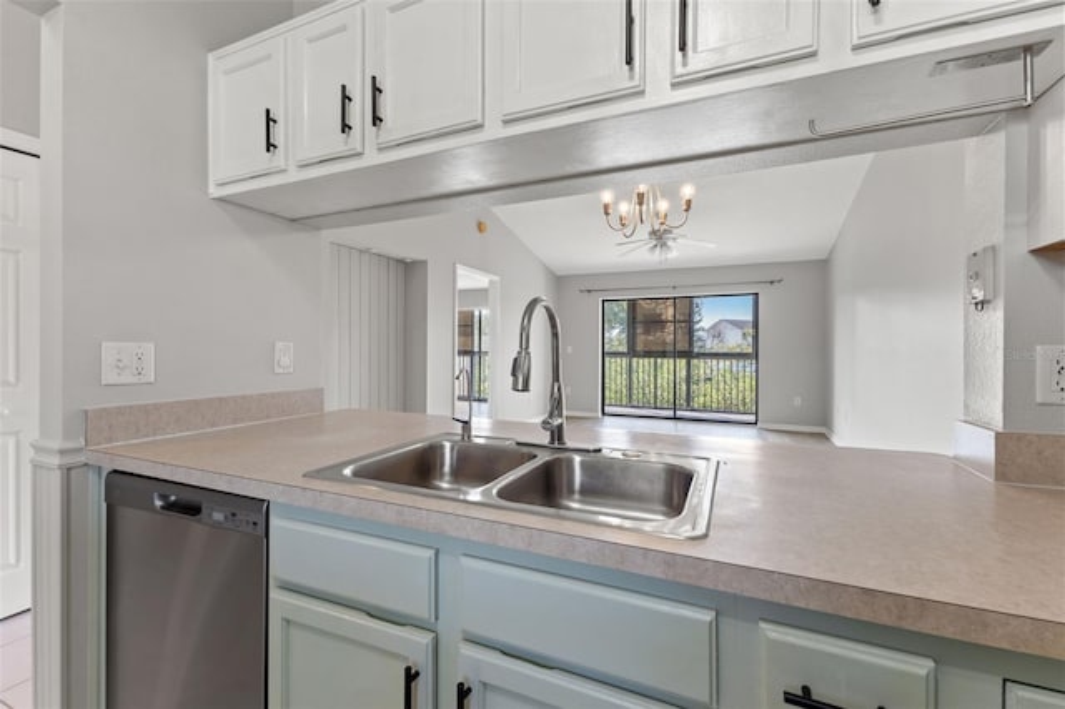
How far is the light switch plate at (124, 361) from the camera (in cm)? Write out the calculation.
Endpoints: (100, 363), (155, 363)
Actual size ≈ 17.1 cm
Apparent size = 155 - 100 = 55 px
Focal length ≈ 480 px
Depth = focal length * actual size / apparent size = 480 * 17.1 / 55 = 149.2 cm
